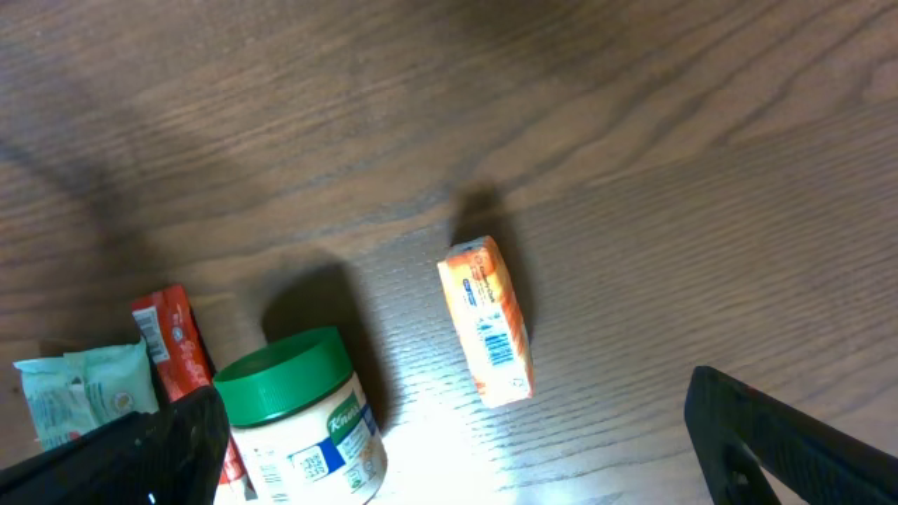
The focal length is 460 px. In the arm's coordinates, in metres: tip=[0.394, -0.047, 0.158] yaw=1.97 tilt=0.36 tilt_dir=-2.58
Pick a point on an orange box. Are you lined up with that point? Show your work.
Orange box: at (479, 289)
Spot straight below the gripper: (461, 308)
Offset right in the image ≈ 0.008 m
Offset up in the image ≈ 0.009 m
Image right, in the arm's axes = (cos(yaw), sin(yaw)) = (cos(1.97), sin(1.97)) = (-0.389, 0.921)
Image up, in the arm's axes = (-sin(yaw), cos(yaw)) = (-0.921, -0.389)
Move = offset right × image right + offset up × image up = 0.008 × (-0.389, 0.921) + 0.009 × (-0.921, -0.389) = (-0.011, 0.004) m
New position = tip + move = (0.394, -0.047) + (-0.011, 0.004) = (0.383, -0.043) m
Length of the move = √((-0.011)² + 0.004²) = 0.012 m
Lined up (within 0.02 m)? 0.012 < 0.02, so yes
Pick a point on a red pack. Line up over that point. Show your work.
Red pack: at (163, 316)
Spot straight below the gripper: (461, 308)
Offset right in the image ≈ -0.177 m
Offset up in the image ≈ -0.018 m
Image right, in the arm's axes = (cos(yaw), sin(yaw)) = (cos(1.97), sin(1.97)) = (-0.389, 0.921)
Image up, in the arm's axes = (-sin(yaw), cos(yaw)) = (-0.921, -0.389)
Move = offset right × image right + offset up × image up = -0.177 × (-0.389, 0.921) + (-0.018) × (-0.921, -0.389) = (0.085, -0.156) m
New position = tip + move = (0.394, -0.047) + (0.085, -0.156) = (0.479, -0.203) m
Length of the move = √(0.085² + (-0.156)²) = 0.178 m
Lined up before moving (within 0.02 m)? 0.178 ≥ 0.02, so no
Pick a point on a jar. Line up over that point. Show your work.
Jar: at (303, 428)
Spot straight below the gripper: (461, 308)
Offset right in the image ≈ -0.072 m
Offset up in the image ≈ -0.057 m
Image right, in the arm's axes = (cos(yaw), sin(yaw)) = (cos(1.97), sin(1.97)) = (-0.389, 0.921)
Image up, in the arm's axes = (-sin(yaw), cos(yaw)) = (-0.921, -0.389)
Move = offset right × image right + offset up × image up = -0.072 × (-0.389, 0.921) + (-0.057) × (-0.921, -0.389) = (0.081, -0.044) m
New position = tip + move = (0.394, -0.047) + (0.081, -0.044) = (0.475, -0.091) m
Length of the move = √(0.081² + (-0.044)²) = 0.092 m
Lined up before moving (within 0.02 m)? 0.092 ≥ 0.02, so no
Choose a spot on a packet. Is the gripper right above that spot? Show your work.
Packet: at (89, 386)
Spot straight below the gripper: (461, 308)
Offset right in the image ≈ -0.215 m
Offset up in the image ≈ -0.058 m
Image right, in the arm's axes = (cos(yaw), sin(yaw)) = (cos(1.97), sin(1.97)) = (-0.389, 0.921)
Image up, in the arm's axes = (-sin(yaw), cos(yaw)) = (-0.921, -0.389)
Move = offset right × image right + offset up × image up = -0.215 × (-0.389, 0.921) + (-0.058) × (-0.921, -0.389) = (0.137, -0.175) m
New position = tip + move = (0.394, -0.047) + (0.137, -0.175) = (0.531, -0.222) m
Length of the move = √(0.137² + (-0.175)²) = 0.222 m
Lined up (within 0.02 m)? 0.222 ≥ 0.02, so no
